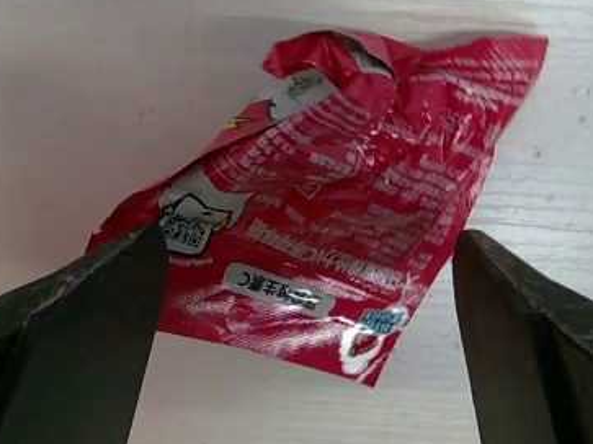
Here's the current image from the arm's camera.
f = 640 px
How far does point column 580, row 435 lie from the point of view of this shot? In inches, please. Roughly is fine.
It's about 3 inches away.
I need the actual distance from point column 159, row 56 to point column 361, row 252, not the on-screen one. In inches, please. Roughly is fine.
I get 3 inches.
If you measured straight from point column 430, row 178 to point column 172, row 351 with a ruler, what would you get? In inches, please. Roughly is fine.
approx 4 inches
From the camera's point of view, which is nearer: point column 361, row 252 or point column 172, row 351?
It's point column 361, row 252.
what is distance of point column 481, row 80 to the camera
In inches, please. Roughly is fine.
Estimated at 6 inches.
